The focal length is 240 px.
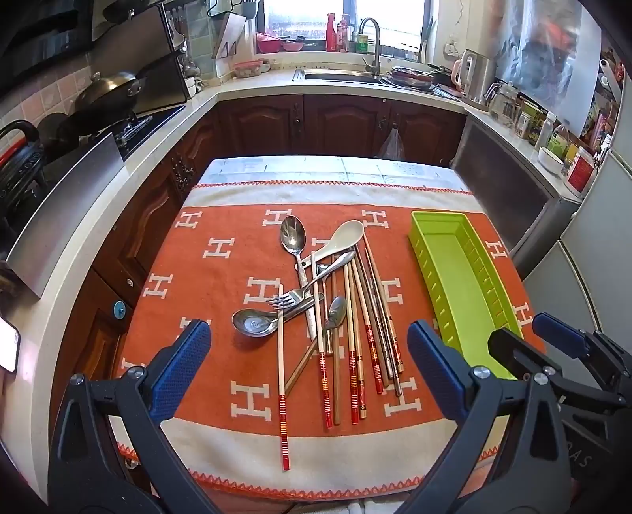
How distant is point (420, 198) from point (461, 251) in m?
0.155

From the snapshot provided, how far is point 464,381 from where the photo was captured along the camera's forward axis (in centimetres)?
6.3

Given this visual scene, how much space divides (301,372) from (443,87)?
4.960ft

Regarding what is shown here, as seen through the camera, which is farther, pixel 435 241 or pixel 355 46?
pixel 355 46

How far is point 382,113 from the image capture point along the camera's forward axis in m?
0.888

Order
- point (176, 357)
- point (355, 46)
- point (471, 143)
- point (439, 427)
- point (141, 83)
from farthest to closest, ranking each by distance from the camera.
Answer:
point (355, 46)
point (471, 143)
point (141, 83)
point (439, 427)
point (176, 357)

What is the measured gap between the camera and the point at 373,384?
0.814ft

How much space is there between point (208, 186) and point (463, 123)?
44.20 inches

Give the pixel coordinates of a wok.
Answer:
(111, 89)

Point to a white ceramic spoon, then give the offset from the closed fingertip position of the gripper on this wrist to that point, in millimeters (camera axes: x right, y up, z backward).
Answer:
(340, 239), offset (48, 48, -249)

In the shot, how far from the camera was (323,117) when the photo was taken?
35.72 inches

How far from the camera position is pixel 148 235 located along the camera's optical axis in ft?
1.602

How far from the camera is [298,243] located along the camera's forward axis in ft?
1.232

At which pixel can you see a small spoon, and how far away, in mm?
(336, 312), 298 mm

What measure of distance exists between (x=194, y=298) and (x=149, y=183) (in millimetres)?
344

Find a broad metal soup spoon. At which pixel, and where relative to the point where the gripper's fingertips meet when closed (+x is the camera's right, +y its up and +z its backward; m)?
(253, 323), offset (-0.068, -0.055, -0.146)

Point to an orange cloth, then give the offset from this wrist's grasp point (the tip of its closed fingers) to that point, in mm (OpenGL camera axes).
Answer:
[221,285], offset (-128, -19, -206)

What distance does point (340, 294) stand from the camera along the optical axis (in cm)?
32.9

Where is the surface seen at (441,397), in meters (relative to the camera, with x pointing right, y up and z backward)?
(0.051, -0.058, -0.070)

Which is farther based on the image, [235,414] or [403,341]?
[403,341]

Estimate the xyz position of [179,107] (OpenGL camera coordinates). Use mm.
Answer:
(-468, 504, -673)

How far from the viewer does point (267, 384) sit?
0.248m

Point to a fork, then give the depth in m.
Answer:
(297, 294), 0.317 m
